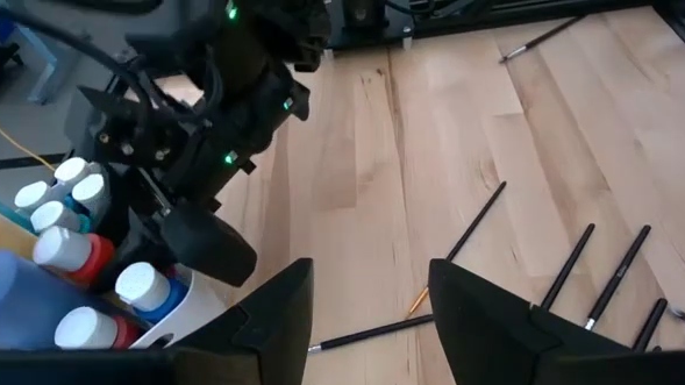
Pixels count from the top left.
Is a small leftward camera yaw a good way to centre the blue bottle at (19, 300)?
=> Yes.
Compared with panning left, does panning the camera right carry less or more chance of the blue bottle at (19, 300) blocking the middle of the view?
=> Less.
